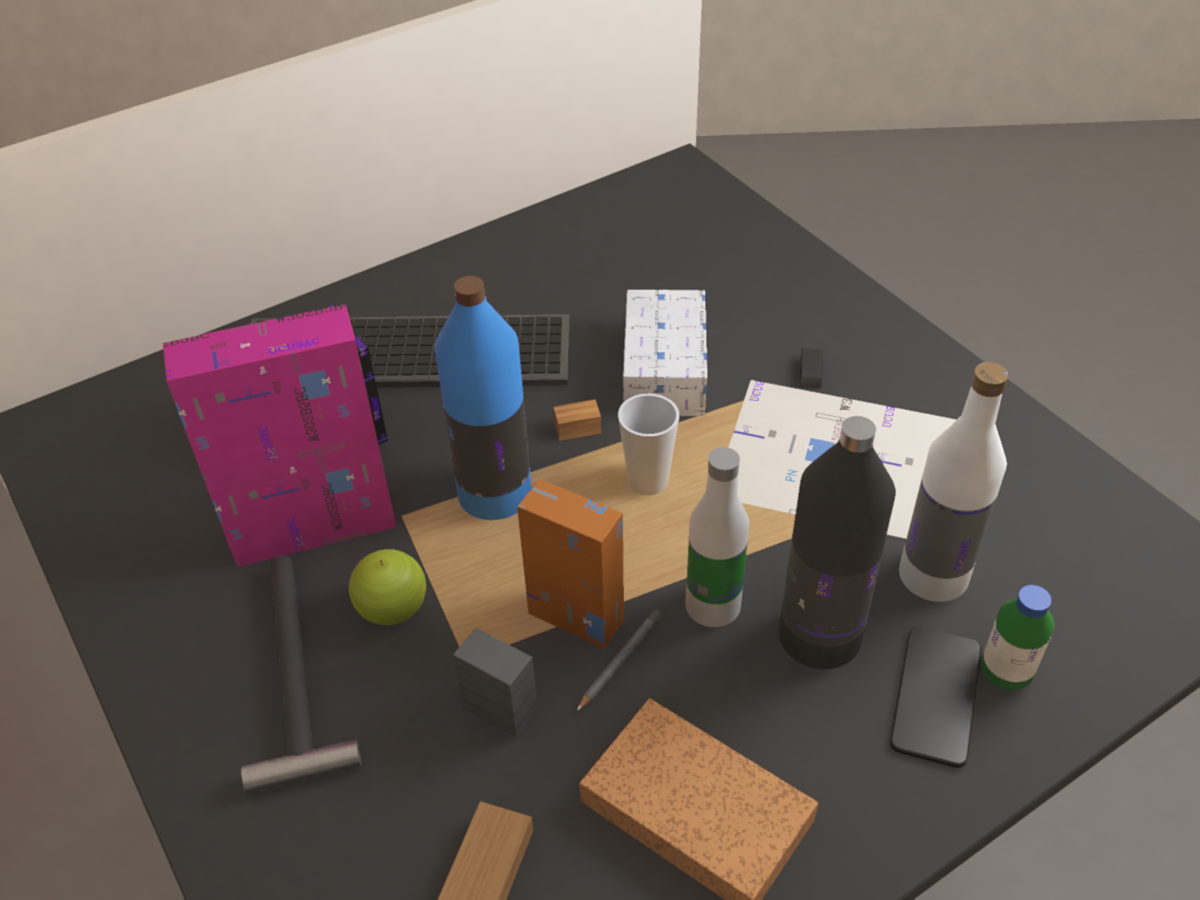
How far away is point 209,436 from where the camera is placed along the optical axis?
4.011 feet

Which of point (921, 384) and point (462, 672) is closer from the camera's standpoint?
point (462, 672)

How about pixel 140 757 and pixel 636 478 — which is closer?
pixel 140 757

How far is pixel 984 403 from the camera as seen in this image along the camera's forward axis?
1.13m

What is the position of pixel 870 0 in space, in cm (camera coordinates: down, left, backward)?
(-126.7, -76.3, -340.4)

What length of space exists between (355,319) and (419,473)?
295 mm

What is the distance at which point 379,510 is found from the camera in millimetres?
1374

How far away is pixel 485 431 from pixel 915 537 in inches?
18.52

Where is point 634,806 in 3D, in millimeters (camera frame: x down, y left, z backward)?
(329, -32, -1113)

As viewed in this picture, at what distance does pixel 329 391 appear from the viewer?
4.038 ft

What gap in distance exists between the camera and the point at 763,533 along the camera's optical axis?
1.38 metres

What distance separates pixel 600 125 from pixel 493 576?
0.80m

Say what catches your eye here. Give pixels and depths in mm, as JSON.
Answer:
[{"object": "box", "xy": [282, 432], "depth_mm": 1249}, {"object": "bottle", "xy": [483, 405], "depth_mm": 1273}]

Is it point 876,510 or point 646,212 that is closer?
point 876,510

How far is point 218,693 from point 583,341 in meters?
0.66

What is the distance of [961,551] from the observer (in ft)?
4.10

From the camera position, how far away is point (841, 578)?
3.756 ft

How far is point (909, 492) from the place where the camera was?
55.99 inches
